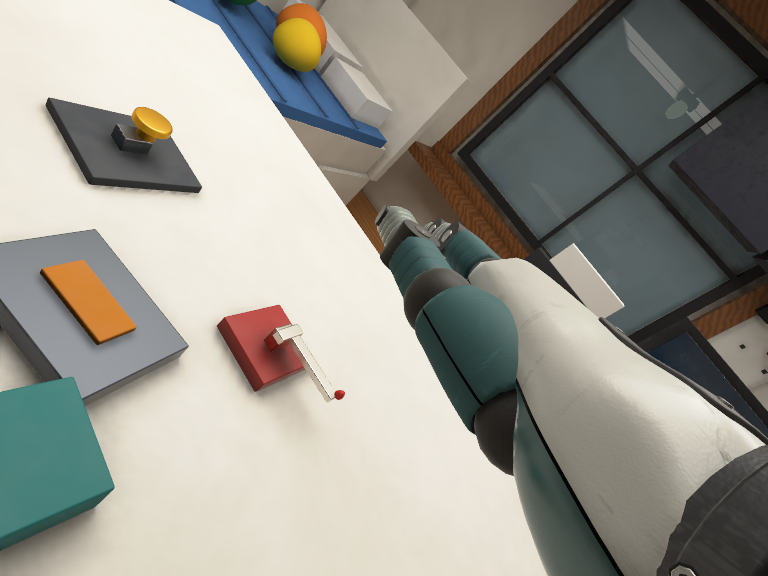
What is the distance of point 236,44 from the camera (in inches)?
72.12

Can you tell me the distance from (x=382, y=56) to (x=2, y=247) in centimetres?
271.1

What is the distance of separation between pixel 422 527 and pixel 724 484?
59.7 cm

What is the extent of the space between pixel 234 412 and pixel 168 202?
32.8cm

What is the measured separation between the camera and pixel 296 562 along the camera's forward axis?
1.405 feet

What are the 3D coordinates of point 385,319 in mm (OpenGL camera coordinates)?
(3, -63, -833)

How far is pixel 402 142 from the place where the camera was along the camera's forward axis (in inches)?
105.05

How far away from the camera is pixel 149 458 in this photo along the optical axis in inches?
15.40

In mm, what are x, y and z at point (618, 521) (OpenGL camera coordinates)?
(35, -35, -63)

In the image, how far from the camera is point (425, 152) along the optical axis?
10.266ft

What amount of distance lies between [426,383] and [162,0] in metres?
1.073

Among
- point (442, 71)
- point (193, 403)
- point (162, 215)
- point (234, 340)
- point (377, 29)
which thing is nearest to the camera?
point (193, 403)

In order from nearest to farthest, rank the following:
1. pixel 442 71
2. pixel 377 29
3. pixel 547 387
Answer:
pixel 547 387, pixel 442 71, pixel 377 29

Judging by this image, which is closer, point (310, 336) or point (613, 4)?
point (310, 336)

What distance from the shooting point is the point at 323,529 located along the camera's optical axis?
471mm

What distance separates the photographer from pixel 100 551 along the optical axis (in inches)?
12.92

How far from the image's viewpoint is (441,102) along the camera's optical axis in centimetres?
251.2

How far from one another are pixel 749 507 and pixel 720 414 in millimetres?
23

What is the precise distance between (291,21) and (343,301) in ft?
5.800

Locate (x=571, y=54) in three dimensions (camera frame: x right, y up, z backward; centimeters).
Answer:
(123.9, 154.3, -276.2)

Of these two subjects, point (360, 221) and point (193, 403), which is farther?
point (360, 221)

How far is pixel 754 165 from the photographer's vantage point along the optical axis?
2.145 meters

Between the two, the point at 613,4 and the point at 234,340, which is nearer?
the point at 234,340
